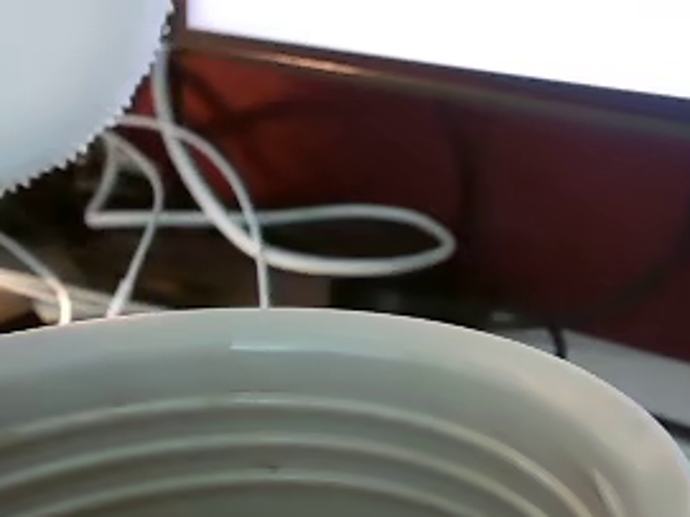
Question: I'd like the distance from the camera to the spot at pixel (87, 233). (Unit: mm) Use a full sentence.
Answer: The spot at pixel (87, 233) is at a depth of 574 mm.

Question: Find the depth of the spot at pixel (594, 6). (Unit: mm) Use a full sentence.
Answer: The image puts the spot at pixel (594, 6) at a depth of 227 mm.

Question: Quick check: how far is the spot at pixel (123, 281) from the spot at pixel (490, 169) (mm)? Use a full sentence.
Answer: Measured in 3D, the distance from the spot at pixel (123, 281) to the spot at pixel (490, 169) is 229 mm.

Question: Compute the depth of the spot at pixel (123, 281) in camera coordinates. (Unit: mm) Use a full sentence.
Answer: The spot at pixel (123, 281) appears at a camera distance of 511 mm.

Question: how far past the spot at pixel (393, 77) is the spot at pixel (490, 169), depth-wise
(Unit: mm) Use a full sentence.
Answer: Subtracting the depth of the spot at pixel (393, 77) from that of the spot at pixel (490, 169) gives 267 mm.

Question: Give me the depth of the spot at pixel (159, 278). (Unit: mm) Tell me briefly.
Answer: The spot at pixel (159, 278) sits 518 mm from the camera.

Question: Need depth of the spot at pixel (604, 179) from the camera. (Unit: mm) Use a full sentence.
Answer: The range from the camera to the spot at pixel (604, 179) is 503 mm.

